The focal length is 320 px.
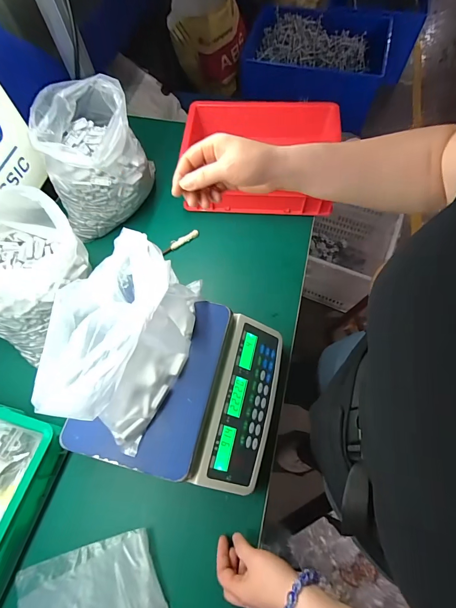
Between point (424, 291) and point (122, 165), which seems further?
point (122, 165)

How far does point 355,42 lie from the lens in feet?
5.073

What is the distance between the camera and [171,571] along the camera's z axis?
452 mm

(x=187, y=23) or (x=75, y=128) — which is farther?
(x=187, y=23)

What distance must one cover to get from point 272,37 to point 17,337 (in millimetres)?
1847

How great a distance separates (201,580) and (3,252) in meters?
0.594

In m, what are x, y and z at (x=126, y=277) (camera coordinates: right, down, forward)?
(-0.124, -0.033, 0.390)

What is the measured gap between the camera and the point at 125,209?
65.0cm

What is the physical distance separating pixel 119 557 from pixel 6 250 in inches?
20.02

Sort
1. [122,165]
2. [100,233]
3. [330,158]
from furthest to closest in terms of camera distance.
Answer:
1. [100,233]
2. [122,165]
3. [330,158]

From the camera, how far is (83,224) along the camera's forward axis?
0.654m

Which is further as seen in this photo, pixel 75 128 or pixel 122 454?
pixel 75 128

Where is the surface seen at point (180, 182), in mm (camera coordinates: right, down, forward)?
(-57, -144, 376)

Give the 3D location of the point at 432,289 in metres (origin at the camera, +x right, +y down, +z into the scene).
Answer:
(0.215, -0.016, 0.334)

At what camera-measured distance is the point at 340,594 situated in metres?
0.899

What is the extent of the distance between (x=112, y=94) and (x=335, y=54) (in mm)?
1478

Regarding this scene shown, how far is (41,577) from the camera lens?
1.497ft

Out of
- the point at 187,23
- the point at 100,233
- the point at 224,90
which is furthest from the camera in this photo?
the point at 224,90

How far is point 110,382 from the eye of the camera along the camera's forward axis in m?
0.288

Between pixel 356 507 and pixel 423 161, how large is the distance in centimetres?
37.1

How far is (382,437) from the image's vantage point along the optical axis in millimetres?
315

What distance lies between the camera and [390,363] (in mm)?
348

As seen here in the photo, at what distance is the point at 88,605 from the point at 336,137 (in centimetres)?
100.9
